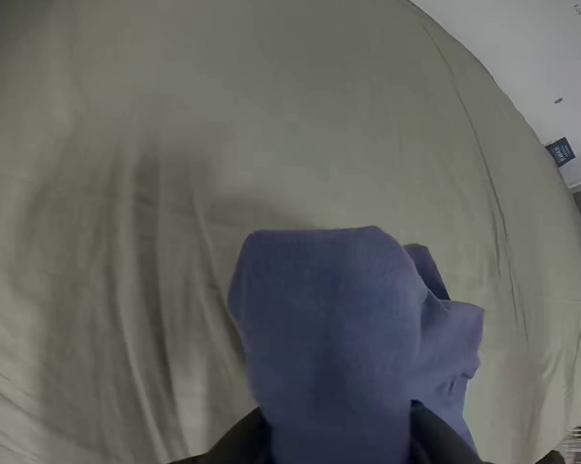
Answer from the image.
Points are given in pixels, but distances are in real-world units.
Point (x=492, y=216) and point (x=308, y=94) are 28.2 cm apart.
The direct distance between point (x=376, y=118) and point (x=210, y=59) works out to 16.1 cm.
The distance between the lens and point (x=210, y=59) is 19.2 cm.
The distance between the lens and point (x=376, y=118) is 24.8 cm.
